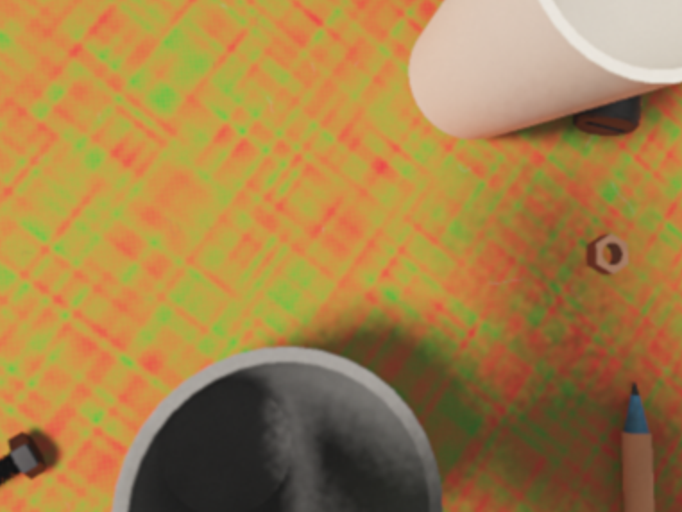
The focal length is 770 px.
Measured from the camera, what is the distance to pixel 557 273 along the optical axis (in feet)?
0.95

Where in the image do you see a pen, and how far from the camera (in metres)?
(639, 505), 0.281 metres

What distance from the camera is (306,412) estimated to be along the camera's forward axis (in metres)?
0.23

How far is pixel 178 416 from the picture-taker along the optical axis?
0.24 m

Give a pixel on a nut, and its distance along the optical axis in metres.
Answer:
(616, 255), 0.295 metres

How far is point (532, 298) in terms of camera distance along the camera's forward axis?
28.7 centimetres

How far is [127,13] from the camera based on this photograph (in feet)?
0.84
